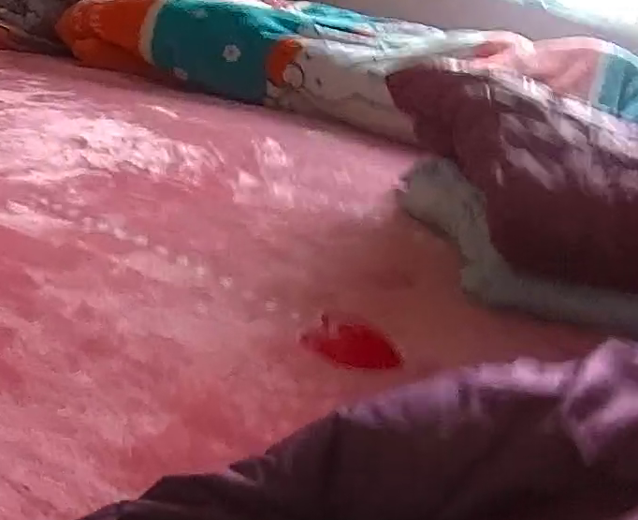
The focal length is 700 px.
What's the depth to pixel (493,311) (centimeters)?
41.7 cm

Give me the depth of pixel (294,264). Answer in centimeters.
41.8 cm

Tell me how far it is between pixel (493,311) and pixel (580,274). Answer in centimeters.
5.9 cm

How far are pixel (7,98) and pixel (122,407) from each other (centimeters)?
63.1 cm

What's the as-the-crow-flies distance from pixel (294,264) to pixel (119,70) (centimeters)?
80.3 cm

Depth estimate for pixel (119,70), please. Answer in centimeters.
109.0 cm

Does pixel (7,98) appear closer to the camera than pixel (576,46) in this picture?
Yep

